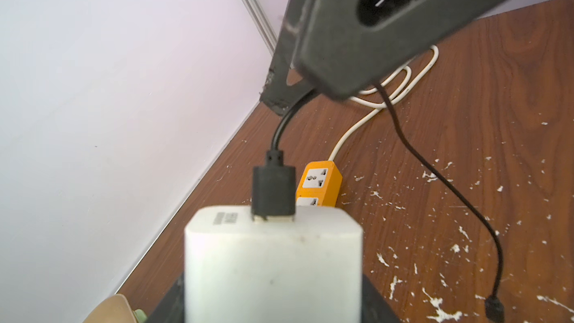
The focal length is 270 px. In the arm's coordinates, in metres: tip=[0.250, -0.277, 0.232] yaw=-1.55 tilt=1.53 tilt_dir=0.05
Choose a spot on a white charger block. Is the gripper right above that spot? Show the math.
White charger block: at (273, 277)
Going straight down, the gripper lands at: (270, 278)
Error right in the picture ≈ 0.016 m
Error up in the picture ≈ -0.017 m
Picture right, in the arm's axes = (cos(yaw), sin(yaw)) = (cos(-1.55), sin(-1.55)) = (0.021, -1.000)
Picture up, in the arm's axes = (-sin(yaw), cos(yaw)) = (1.000, 0.021)
Move = error right × picture right + error up × picture up = 0.016 × (0.021, -1.000) + (-0.017) × (1.000, 0.021) = (-0.017, -0.016) m
New position = tip + move = (0.250, -0.277) + (-0.017, -0.016) = (0.233, -0.293) m
Distance to move = √((-0.017)² + (-0.016)²) = 0.023 m
Lined up (within 0.02 m)? 0.023 ≥ 0.02, so no
